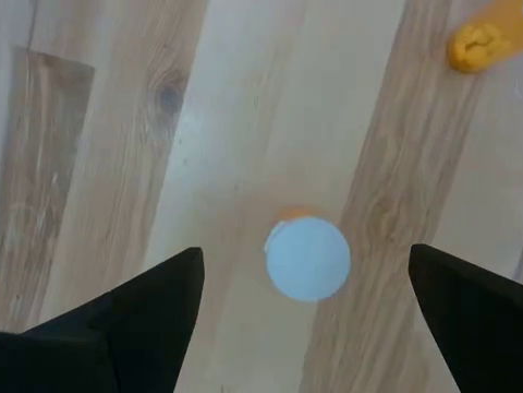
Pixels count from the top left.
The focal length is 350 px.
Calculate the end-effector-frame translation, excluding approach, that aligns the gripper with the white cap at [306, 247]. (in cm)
0.1 centimeters to the right, 0.4 centimeters up.
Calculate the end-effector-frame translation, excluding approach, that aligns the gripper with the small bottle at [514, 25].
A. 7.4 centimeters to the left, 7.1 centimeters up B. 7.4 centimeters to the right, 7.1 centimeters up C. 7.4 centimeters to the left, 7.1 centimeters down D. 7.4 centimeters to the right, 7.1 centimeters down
B
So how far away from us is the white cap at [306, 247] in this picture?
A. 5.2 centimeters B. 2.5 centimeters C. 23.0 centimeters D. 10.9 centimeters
D
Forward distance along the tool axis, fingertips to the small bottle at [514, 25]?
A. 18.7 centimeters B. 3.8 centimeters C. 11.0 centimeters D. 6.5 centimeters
B
